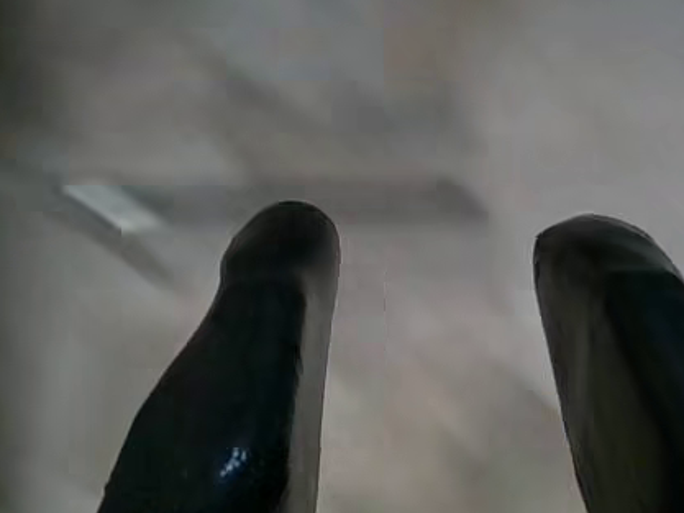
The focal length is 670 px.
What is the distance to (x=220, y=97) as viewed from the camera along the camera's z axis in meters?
0.937

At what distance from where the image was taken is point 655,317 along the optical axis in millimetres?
67

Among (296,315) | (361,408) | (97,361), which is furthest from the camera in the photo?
(97,361)

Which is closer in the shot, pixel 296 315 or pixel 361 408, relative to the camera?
pixel 296 315

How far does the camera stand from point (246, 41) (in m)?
0.931

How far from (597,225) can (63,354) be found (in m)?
1.040

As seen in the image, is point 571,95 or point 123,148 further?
point 123,148

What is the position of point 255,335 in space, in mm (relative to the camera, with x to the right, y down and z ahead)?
(-8, 8, 67)

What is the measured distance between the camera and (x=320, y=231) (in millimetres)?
93

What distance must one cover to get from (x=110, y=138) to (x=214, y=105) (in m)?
0.207

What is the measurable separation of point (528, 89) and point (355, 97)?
0.710 ft

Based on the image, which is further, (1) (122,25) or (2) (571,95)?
(1) (122,25)

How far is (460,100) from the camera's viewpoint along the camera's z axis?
0.793m

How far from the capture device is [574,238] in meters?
0.089

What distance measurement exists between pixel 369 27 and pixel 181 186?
0.341 meters

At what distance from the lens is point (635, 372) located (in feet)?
0.212

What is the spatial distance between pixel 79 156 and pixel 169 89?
204 millimetres

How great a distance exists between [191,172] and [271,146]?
5.30 inches

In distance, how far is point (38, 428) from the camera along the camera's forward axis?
40.25 inches

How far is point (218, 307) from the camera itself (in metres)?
0.072

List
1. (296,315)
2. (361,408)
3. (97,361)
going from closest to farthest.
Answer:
(296,315)
(361,408)
(97,361)

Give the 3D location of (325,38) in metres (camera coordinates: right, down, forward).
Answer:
(-0.022, -0.289, 0.869)

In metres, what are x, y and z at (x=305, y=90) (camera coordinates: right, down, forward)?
(-0.048, -0.219, 0.870)
